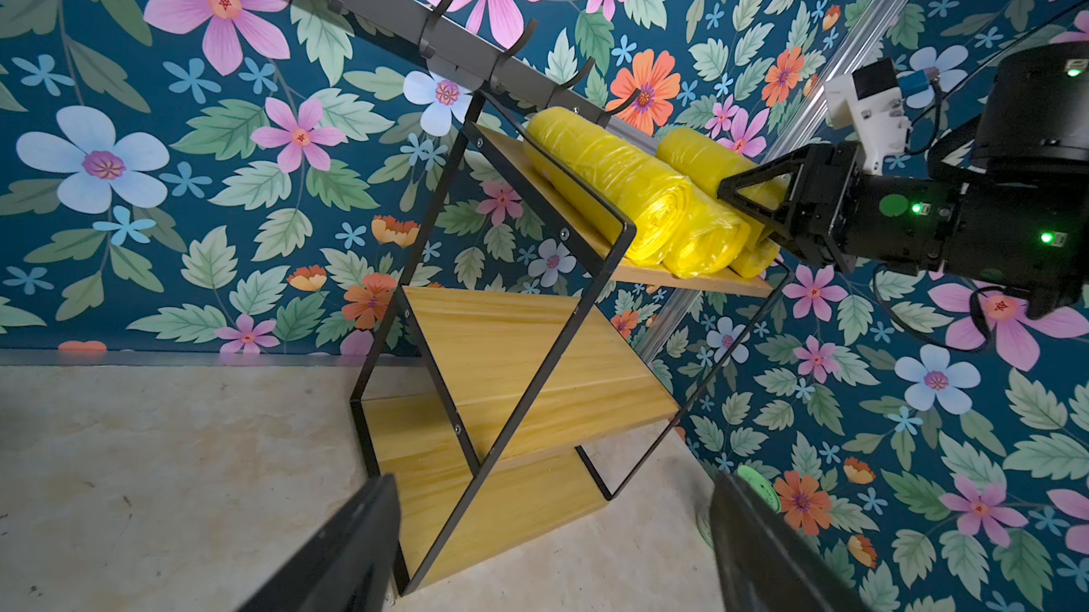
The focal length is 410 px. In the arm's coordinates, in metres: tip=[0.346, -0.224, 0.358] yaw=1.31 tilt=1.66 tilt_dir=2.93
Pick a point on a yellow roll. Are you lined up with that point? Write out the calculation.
Yellow roll: at (629, 177)
Going straight down, the gripper lands: below the picture
Offset right in the picture: about 0.018 m
Offset up in the picture: about 0.183 m
Picture right, in the arm's axes = (cos(yaw), sin(yaw)) = (cos(1.31), sin(1.31)) = (0.258, 0.966)
Picture up, in the arm's axes = (-sin(yaw), cos(yaw)) = (-0.966, 0.258)
Move = offset right * picture right + offset up * picture up = 0.018 * (0.258, 0.966) + 0.183 * (-0.966, 0.258) = (-0.172, 0.065) m
New position = tip + move = (0.346, -0.224) + (-0.172, 0.065) = (0.174, -0.159) m
Distance to move = sqrt((-0.172)^2 + 0.065^2) = 0.184 m
Lined up (within 0.02 m)? 0.184 >= 0.02, so no
